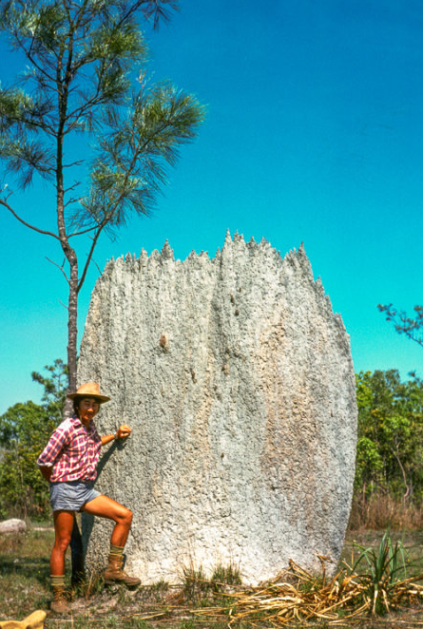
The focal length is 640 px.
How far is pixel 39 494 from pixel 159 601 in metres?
8.12

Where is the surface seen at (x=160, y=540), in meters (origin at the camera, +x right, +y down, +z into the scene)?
(-0.43, 1.91, 5.44)

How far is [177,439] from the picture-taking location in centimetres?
555

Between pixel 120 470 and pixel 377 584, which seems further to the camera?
pixel 120 470

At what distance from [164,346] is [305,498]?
71.0 inches

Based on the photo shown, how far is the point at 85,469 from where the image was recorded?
535 centimetres

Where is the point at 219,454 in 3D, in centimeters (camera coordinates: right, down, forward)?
(6, 119, 544)

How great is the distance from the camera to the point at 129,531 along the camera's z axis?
5595 mm

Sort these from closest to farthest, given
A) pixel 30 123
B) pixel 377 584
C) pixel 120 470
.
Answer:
pixel 377 584 < pixel 120 470 < pixel 30 123

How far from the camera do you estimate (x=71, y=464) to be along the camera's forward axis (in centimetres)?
531

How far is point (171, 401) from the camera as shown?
18.5 ft

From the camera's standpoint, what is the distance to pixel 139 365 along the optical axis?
19.2ft

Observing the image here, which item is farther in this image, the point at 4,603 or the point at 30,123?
the point at 30,123

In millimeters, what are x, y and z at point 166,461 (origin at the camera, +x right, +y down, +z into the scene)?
(-384, 1265, 5532)

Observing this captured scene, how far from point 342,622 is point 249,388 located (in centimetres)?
192

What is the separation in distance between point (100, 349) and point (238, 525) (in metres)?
2.08

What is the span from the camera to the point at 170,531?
542cm

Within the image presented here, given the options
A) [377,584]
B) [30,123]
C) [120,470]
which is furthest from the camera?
[30,123]

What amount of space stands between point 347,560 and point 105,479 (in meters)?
3.33

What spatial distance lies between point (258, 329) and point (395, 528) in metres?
6.25

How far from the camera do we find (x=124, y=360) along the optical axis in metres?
5.95

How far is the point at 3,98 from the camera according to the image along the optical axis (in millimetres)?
7701
